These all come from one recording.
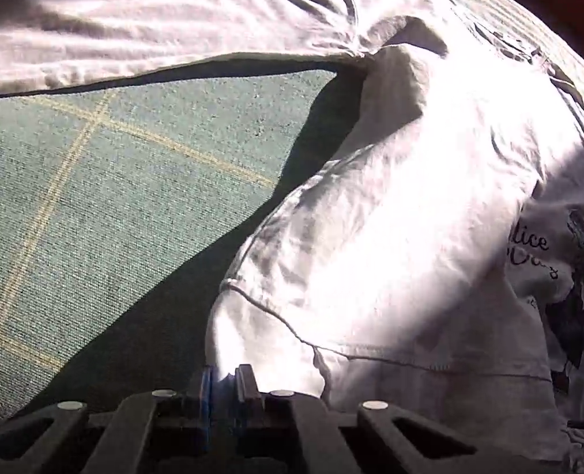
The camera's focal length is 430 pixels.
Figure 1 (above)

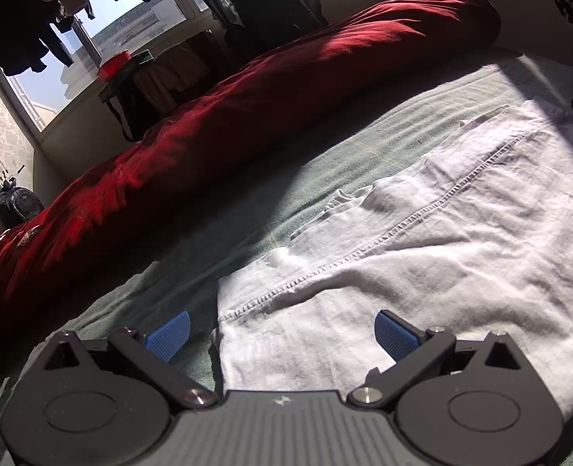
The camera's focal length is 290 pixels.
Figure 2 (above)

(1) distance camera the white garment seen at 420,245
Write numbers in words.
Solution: Twenty-one centimetres.
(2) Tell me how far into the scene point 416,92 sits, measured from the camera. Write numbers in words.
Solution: Forty-one centimetres.
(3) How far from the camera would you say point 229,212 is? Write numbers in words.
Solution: Thirty-nine centimetres.
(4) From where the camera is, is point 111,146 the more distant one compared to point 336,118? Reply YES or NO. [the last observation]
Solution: YES.
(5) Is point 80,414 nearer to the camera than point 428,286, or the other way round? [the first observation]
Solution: Point 80,414.
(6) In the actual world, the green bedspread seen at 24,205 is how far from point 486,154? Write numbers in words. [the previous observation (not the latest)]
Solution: Thirty-five centimetres.
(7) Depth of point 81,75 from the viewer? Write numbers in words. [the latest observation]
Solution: One hundred seventy-two centimetres.
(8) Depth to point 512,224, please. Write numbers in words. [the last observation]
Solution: Seventeen centimetres.
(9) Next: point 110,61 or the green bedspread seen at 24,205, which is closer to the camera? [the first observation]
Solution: The green bedspread seen at 24,205.
